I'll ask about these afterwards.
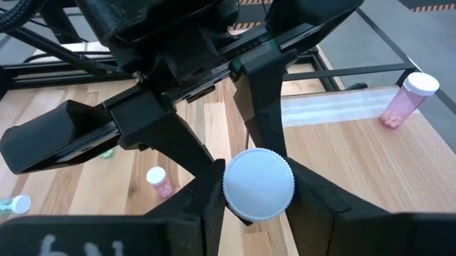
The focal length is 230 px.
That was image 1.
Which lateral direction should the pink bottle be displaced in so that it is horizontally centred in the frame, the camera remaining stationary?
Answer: left
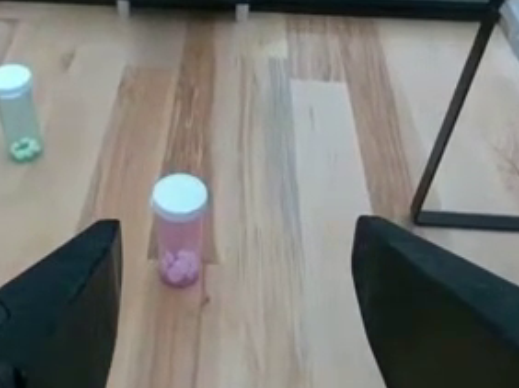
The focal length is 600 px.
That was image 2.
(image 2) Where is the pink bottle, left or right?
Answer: left
